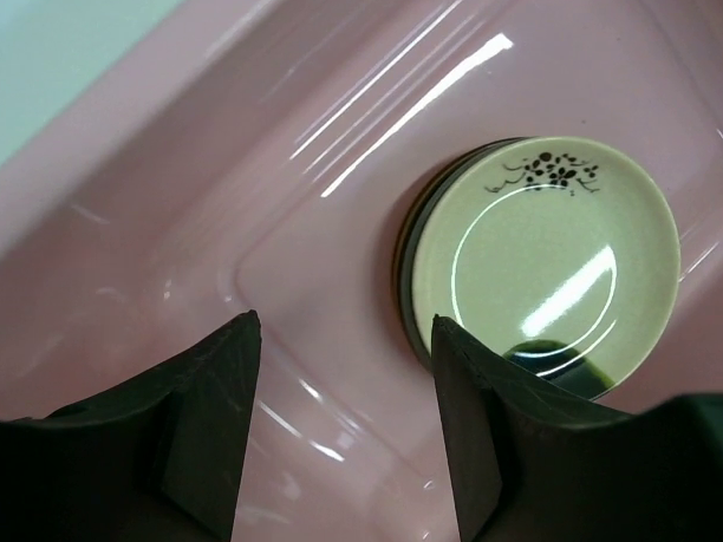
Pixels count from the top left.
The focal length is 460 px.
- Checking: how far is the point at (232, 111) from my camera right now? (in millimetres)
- It's roughly 246 millimeters from the lens.
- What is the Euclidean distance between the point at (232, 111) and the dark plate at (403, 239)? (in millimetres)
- Estimated: 113 millimeters.
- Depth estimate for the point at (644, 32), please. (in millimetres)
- Estimated at 281 millimeters.
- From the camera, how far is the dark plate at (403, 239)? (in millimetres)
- About 244 millimeters.
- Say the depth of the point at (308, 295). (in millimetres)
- The camera is 271 millimeters from the point at (308, 295).
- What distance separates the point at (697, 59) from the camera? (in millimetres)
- Somewhere near 288 millimeters.
